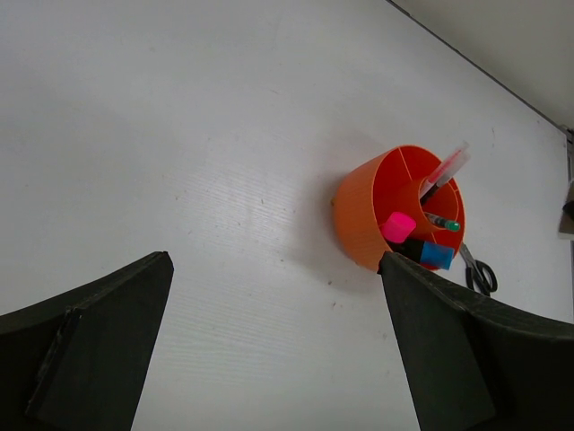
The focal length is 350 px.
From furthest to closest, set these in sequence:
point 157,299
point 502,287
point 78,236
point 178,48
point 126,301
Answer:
point 502,287, point 178,48, point 78,236, point 157,299, point 126,301

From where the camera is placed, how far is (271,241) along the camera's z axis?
1.347ft

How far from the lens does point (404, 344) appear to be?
4.85 inches

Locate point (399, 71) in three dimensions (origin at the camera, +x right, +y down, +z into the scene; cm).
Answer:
(17.9, -24.3, 56.9)

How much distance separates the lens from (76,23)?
1.157 ft

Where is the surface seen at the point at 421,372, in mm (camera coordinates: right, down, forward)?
(41, 47, 108)

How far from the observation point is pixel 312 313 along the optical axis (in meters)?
0.418

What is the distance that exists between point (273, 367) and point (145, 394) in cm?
13.1

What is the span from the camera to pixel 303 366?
402 millimetres

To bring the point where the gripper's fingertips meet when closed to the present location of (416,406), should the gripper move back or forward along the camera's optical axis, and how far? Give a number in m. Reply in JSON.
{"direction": "back", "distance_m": 0.037}

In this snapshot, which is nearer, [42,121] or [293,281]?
[42,121]

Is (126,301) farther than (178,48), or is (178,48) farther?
(178,48)

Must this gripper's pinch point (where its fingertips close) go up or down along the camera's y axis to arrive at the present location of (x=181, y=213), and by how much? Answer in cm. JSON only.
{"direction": "up", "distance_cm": 2.4}

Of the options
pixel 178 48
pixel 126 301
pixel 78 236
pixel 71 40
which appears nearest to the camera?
pixel 126 301

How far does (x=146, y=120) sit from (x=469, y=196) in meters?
0.516

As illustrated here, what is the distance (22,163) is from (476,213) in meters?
0.630

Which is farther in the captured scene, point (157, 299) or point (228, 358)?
point (228, 358)

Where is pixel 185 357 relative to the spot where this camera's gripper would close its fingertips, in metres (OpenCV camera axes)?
(-0.098, 0.119, 0.197)

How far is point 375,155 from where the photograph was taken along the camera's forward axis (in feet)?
1.675

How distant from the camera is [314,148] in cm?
46.2

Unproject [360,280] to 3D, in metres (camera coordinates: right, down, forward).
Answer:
(0.092, 0.078, 0.459)

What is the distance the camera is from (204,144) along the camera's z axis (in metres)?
0.393

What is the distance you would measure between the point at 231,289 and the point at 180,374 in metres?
0.096

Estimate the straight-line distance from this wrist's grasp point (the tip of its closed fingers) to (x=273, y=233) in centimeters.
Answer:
26.5

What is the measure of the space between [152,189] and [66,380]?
11.83 inches

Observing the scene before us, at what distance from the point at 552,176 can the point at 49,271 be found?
89.8cm

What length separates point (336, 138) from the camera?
0.483 metres
